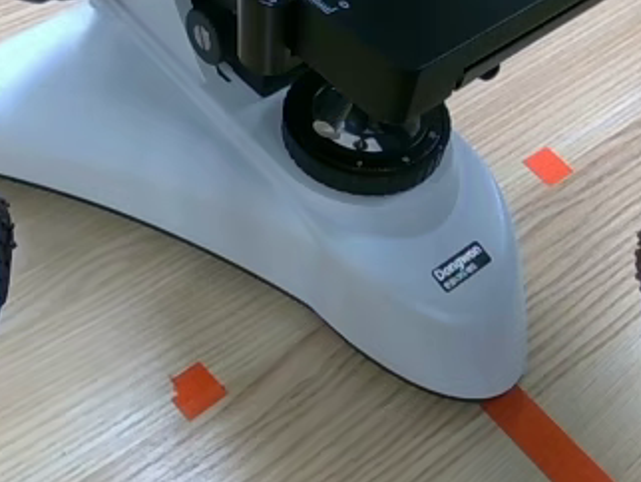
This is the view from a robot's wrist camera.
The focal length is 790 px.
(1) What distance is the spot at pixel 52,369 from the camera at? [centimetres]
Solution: The z-distance from the camera to the spot at pixel 52,369 is 31.8cm.
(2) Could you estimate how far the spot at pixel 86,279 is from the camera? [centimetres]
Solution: The estimated depth of the spot at pixel 86,279 from the camera is 34.4cm.
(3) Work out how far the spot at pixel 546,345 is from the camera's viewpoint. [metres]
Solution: The spot at pixel 546,345 sits 0.347m from the camera.
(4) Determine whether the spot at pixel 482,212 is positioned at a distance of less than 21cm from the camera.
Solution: no
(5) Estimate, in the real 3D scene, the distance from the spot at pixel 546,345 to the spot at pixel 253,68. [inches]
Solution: A straight line from the spot at pixel 546,345 to the spot at pixel 253,68 would be 8.2in long.
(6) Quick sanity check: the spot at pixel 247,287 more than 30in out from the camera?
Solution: no
